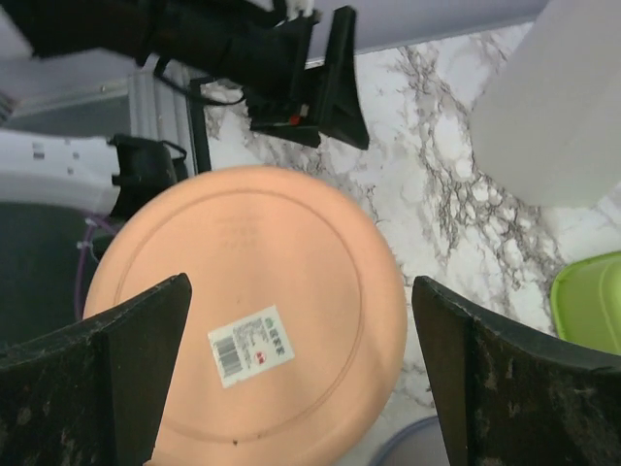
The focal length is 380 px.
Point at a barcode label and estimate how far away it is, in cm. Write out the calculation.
Location: (251, 347)
Endpoints: (216, 360), (284, 332)
Apparent size = sqrt((284 - 216)^2 + (360 - 332)^2) = 74 px
True size ≈ 4.1 cm
Depth = focal length * true size / apparent size = 380 * 4.1 / 74 = 21.1 cm
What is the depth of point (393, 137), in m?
0.561
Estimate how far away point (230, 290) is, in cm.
23.0
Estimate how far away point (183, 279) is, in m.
0.147
